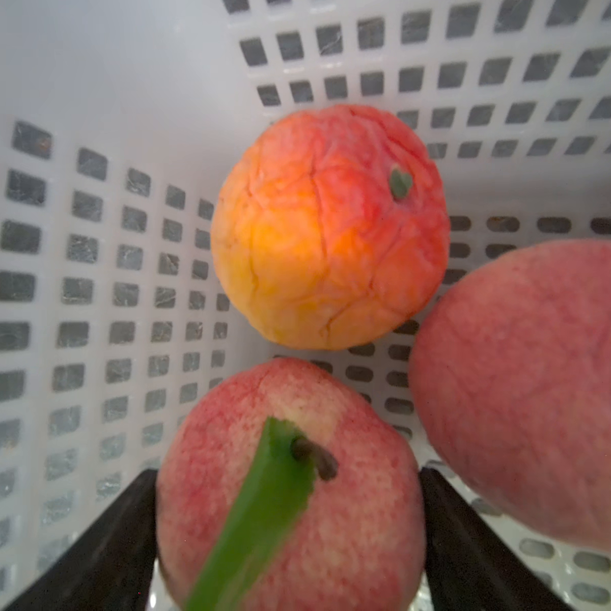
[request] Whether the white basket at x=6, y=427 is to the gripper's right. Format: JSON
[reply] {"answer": false}
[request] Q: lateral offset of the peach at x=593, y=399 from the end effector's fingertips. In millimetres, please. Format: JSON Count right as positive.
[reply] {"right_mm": 52}
